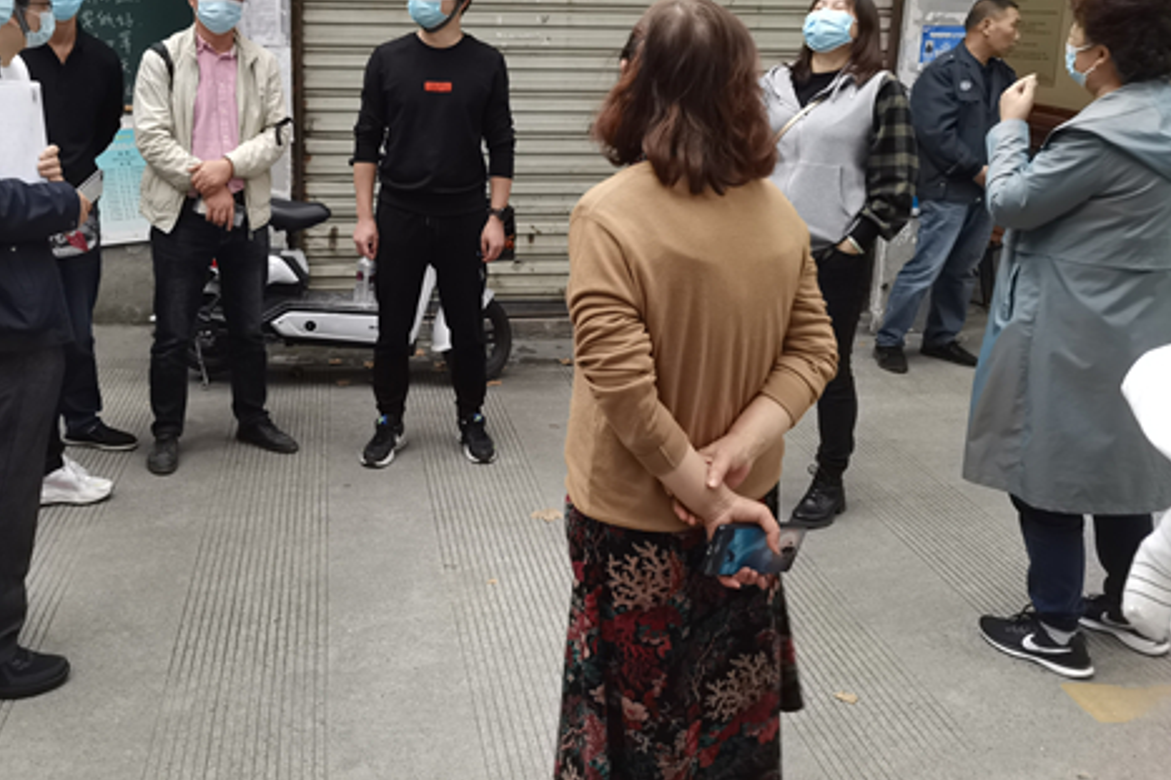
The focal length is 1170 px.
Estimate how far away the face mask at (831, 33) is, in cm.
337.0
